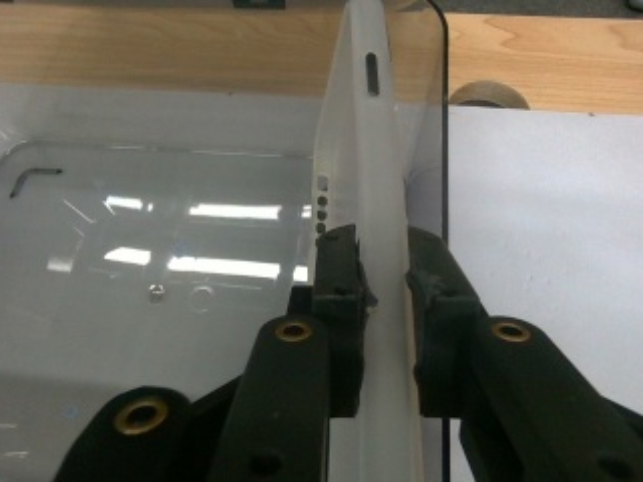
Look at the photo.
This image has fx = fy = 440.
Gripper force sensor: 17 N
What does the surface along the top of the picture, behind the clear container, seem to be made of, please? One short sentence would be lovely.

It seems to be made of light-coloured wood.

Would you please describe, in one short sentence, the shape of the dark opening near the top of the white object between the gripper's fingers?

It is a narrow, elongated slot with rounded ends.

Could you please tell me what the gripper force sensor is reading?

It reads 17 N.

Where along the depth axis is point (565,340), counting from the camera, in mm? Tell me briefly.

Somewhere near 186 millimetres.

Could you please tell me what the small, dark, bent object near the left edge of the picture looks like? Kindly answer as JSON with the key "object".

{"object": "hex key"}

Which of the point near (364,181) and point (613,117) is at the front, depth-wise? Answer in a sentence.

The closer one is the point near (364,181).

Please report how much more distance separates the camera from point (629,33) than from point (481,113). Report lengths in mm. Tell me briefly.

Something like 42 millimetres.

